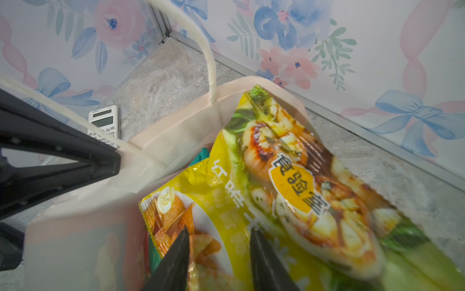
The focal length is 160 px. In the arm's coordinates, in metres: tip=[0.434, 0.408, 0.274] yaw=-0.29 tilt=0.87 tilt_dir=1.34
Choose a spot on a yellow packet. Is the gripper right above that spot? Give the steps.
Yellow packet: pixel (221, 201)
Spot straight below the gripper: (218, 239)
Gap right in the picture ≈ 0.002 m
Gap up in the picture ≈ 0.019 m
Picture right, in the arm's axes = (cos(yaw), sin(yaw)) = (cos(-0.29), sin(-0.29)) = (0.958, -0.286)
Picture up, in the arm's axes = (-sin(yaw), cos(yaw)) = (0.286, 0.958)
Move = gap right * picture right + gap up * picture up = 0.002 * (0.958, -0.286) + 0.019 * (0.286, 0.958) = (0.007, 0.018) m
New position = tip + move = (0.434, 0.408) + (0.007, 0.018) = (0.441, 0.426) m
Distance to move = sqrt(0.007^2 + 0.018^2) = 0.019 m
Lined up (within 0.02 m)? 0.019 < 0.02, so yes
